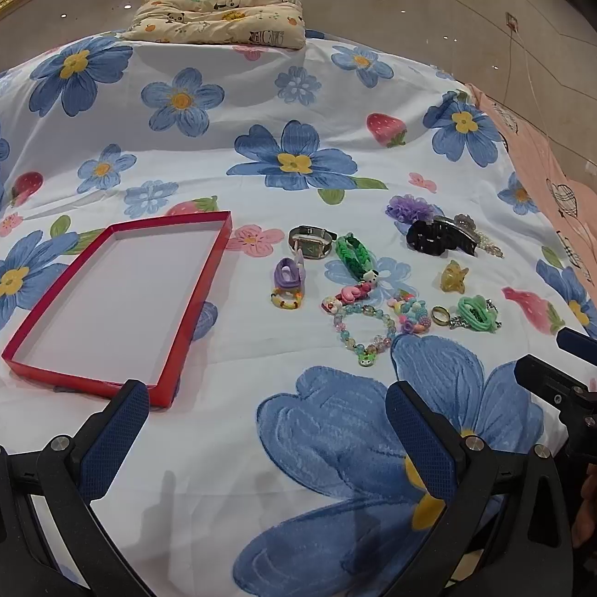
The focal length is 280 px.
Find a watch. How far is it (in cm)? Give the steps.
Pixel: (311, 243)
Edges: (288, 238), (332, 247)
Size in pixels = √((332 − 288)² + (247 − 238)²) = 45 px
Actual size ≈ 5.6 cm
Distance from the camera = focal length × actual size / size in pixels = 280 × 5.6 / 45 = 34.8 cm
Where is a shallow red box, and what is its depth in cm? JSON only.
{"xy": [207, 269], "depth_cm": 29.1}
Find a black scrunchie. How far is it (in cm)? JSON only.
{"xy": [432, 236], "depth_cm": 36.1}
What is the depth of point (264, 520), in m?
0.125
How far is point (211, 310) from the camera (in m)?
0.272
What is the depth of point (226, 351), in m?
0.231
